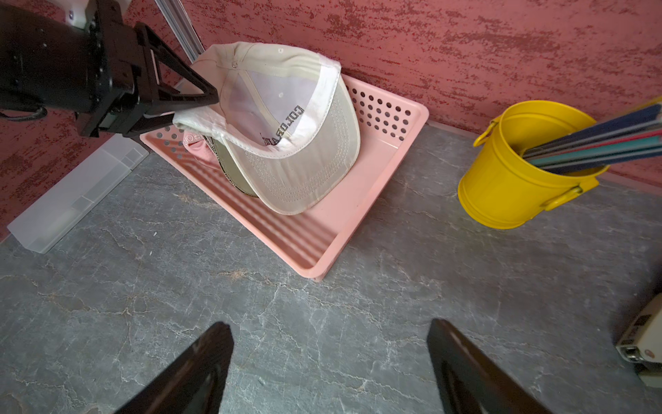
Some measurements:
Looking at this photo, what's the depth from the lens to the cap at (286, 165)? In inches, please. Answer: 11.8 inches
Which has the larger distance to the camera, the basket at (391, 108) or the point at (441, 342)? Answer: The basket at (391, 108)
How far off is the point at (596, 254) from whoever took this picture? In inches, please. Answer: 11.0 inches
